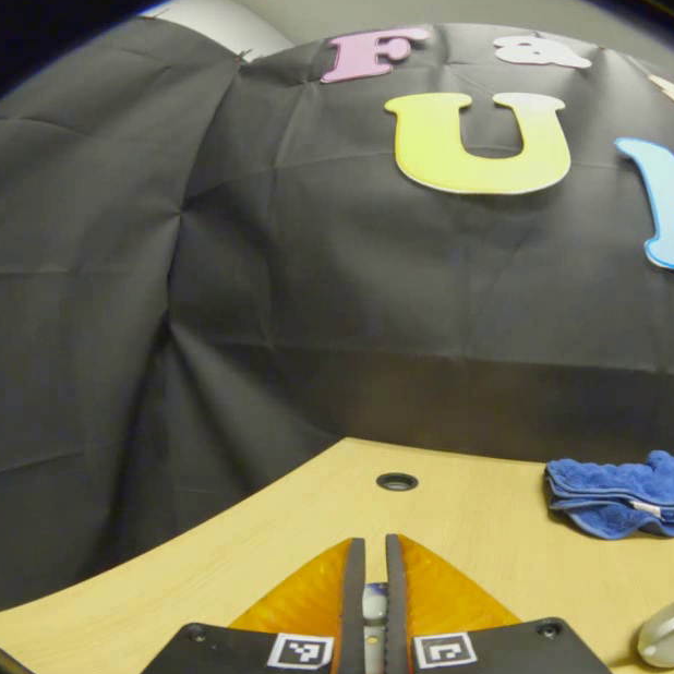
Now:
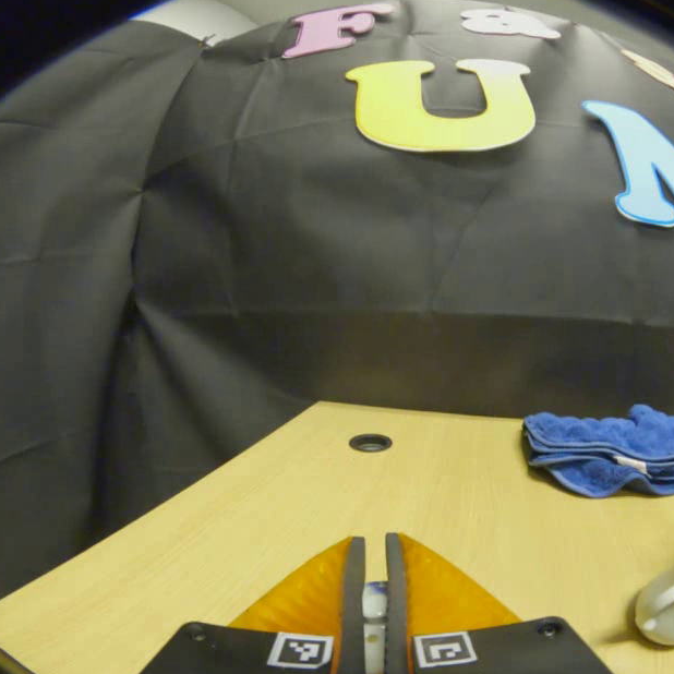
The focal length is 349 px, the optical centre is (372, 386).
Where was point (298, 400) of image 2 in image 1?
[327, 436]
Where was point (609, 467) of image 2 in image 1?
[625, 511]
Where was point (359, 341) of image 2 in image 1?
[390, 381]
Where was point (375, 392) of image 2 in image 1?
[403, 430]
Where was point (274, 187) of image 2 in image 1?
[314, 222]
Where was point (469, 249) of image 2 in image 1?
[502, 294]
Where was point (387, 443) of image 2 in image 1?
[413, 482]
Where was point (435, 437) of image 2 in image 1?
[460, 479]
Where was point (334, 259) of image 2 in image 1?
[370, 298]
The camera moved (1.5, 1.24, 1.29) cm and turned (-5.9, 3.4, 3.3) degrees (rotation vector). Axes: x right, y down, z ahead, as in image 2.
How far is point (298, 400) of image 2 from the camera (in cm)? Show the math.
Match in image 1: (327, 436)
Lens distortion: too large to triangulate
Depth by eye: about 65.2 cm
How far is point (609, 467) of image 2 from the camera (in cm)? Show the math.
Match in image 1: (625, 511)
Lens distortion: too large to triangulate
Depth by eye: about 30.7 cm
